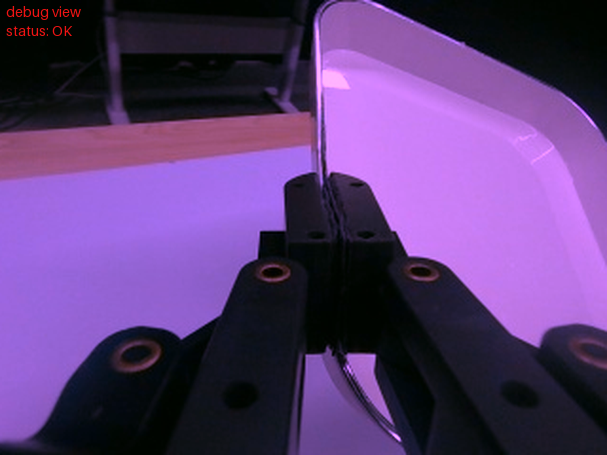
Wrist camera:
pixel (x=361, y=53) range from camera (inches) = 8.6
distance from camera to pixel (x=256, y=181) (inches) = 13.9
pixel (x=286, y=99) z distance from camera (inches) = 80.5
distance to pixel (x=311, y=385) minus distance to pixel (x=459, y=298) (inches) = 5.9
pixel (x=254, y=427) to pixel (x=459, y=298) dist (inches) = 1.6
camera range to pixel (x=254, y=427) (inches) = 1.9
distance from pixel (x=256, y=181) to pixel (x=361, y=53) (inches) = 6.3
